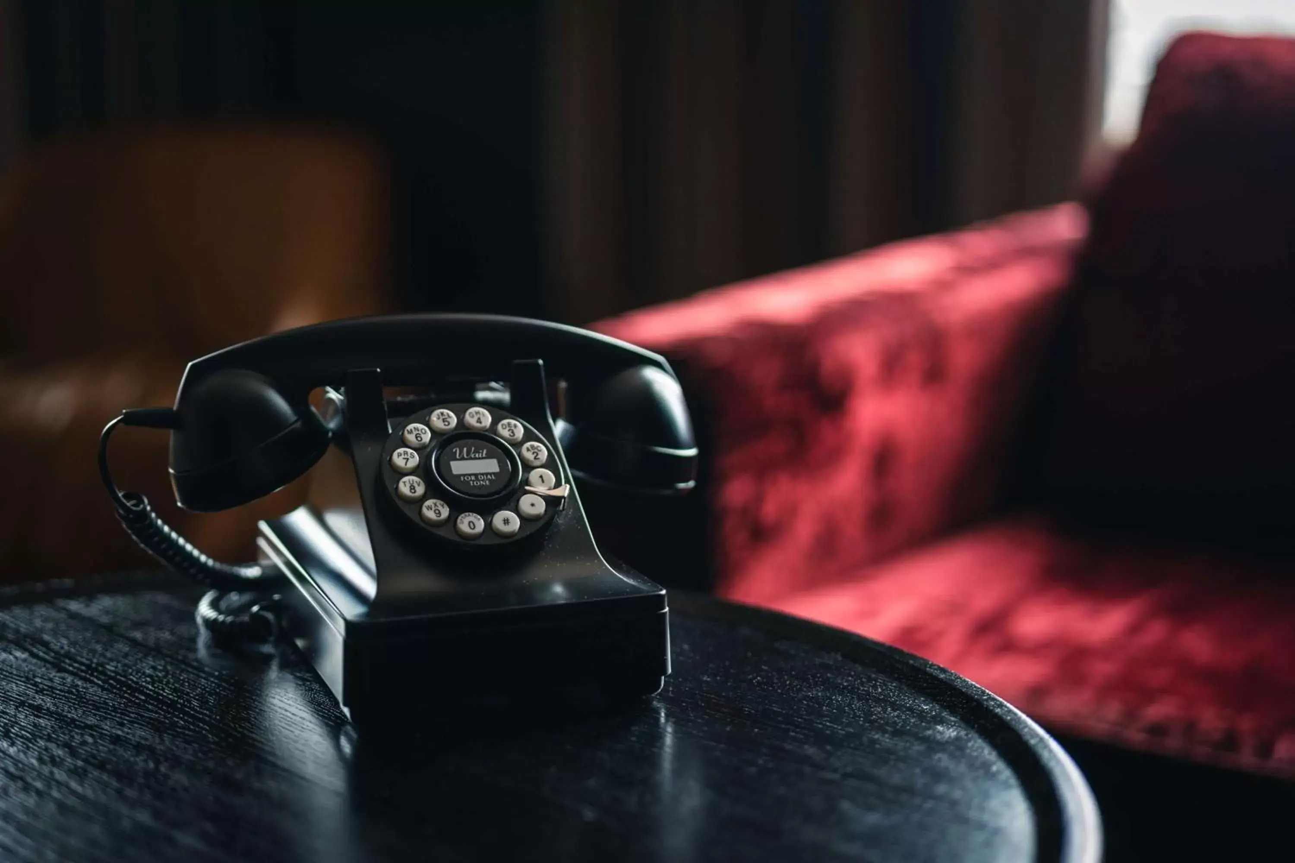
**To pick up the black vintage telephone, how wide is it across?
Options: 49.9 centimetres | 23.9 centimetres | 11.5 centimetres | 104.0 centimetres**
23.9 centimetres

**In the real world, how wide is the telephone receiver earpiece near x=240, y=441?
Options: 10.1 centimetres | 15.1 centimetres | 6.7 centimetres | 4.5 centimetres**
6.7 centimetres

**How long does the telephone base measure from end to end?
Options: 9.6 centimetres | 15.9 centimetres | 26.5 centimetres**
15.9 centimetres

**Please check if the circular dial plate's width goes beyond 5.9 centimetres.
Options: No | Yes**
Yes

